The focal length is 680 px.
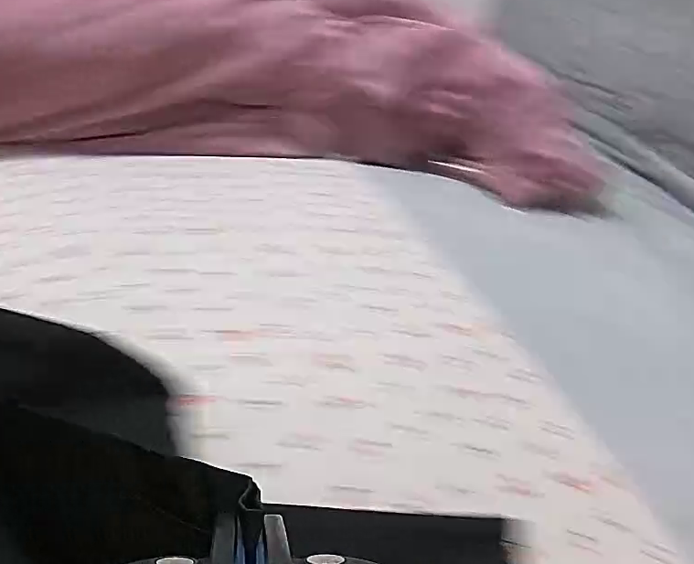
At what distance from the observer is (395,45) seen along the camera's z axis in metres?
0.738

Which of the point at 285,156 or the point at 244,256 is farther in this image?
the point at 285,156

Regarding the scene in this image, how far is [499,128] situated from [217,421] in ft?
1.742

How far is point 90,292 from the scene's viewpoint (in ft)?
1.319

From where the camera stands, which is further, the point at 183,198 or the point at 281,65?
the point at 281,65

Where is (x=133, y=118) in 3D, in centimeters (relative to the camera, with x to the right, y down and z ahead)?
(-20.7, -16.6, 63.6)

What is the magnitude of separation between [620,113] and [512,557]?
0.976m

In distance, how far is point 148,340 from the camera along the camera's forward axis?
1.202 ft

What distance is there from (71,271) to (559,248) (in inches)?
17.46

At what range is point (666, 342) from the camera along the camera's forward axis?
19.87 inches

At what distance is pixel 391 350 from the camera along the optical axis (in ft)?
1.331

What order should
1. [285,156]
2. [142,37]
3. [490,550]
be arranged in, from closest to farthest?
[490,550] < [142,37] < [285,156]

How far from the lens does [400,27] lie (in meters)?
0.760

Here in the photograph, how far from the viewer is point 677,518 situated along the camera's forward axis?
0.314 m

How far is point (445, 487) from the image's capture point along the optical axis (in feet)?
0.991

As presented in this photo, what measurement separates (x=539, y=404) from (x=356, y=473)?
0.460 feet

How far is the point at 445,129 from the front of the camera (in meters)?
0.745

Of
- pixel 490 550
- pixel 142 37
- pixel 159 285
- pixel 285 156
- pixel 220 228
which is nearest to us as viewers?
pixel 490 550

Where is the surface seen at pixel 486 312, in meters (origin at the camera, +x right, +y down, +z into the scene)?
(0.100, 0.020, 0.479)

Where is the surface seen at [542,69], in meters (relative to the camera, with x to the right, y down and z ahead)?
(0.400, -0.434, 1.289)

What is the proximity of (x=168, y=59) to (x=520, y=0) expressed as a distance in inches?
41.02

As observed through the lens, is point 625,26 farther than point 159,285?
Yes

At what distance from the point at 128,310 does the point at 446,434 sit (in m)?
0.200
